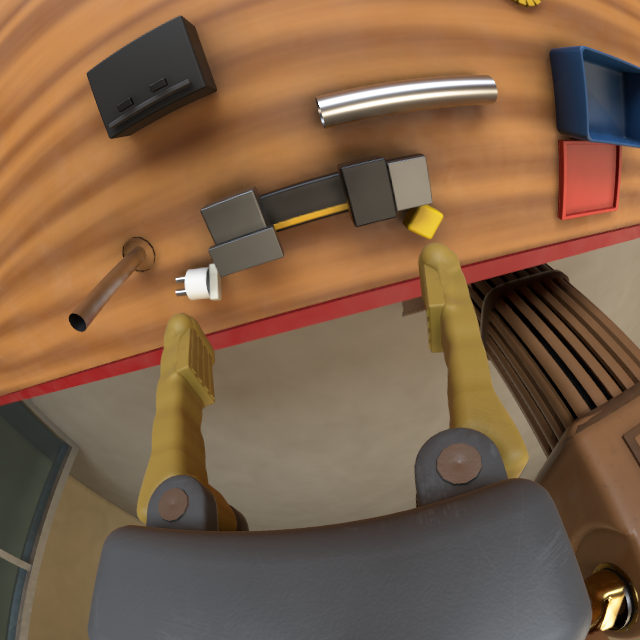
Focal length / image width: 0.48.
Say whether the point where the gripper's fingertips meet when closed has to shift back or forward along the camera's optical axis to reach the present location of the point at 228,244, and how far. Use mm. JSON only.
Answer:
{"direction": "forward", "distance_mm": 86}

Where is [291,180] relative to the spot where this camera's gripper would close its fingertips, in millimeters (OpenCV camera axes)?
(-17, -104, 93)

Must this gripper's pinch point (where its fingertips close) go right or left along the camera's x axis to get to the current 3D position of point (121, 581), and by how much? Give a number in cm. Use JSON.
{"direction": "left", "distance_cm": 3.0}

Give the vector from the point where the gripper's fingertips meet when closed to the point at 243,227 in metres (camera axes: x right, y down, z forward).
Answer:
(-0.052, -0.063, 0.086)

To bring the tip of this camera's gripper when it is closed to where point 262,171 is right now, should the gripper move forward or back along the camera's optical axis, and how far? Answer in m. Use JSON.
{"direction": "forward", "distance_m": 0.086}

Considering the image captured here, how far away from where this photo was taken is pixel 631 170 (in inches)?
8.09

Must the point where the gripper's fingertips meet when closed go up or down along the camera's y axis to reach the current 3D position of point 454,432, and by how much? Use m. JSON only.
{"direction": "down", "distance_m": 0.031}

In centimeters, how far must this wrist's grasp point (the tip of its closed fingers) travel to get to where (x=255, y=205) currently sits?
11.6

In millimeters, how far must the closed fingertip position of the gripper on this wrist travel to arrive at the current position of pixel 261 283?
157

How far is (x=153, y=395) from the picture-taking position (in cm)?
157.2

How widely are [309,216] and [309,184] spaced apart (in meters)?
0.026

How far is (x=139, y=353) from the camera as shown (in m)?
0.324

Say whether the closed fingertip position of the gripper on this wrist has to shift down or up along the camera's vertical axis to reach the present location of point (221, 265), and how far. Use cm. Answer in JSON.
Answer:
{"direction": "up", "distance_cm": 3.6}

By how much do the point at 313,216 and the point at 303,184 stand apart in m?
0.027

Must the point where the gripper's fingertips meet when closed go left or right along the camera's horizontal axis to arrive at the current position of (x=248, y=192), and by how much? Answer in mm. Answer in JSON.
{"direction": "left", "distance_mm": 46}

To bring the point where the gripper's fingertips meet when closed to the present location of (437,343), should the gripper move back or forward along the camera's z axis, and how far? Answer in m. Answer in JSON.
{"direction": "back", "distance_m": 0.033}

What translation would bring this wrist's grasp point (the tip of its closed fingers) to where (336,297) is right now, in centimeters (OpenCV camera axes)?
(2.2, -1.4, 16.1)

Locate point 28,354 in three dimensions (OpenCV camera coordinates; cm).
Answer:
(-44.2, 5.2, 31.6)

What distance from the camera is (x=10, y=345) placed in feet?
0.997

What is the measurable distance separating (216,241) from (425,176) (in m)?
0.166
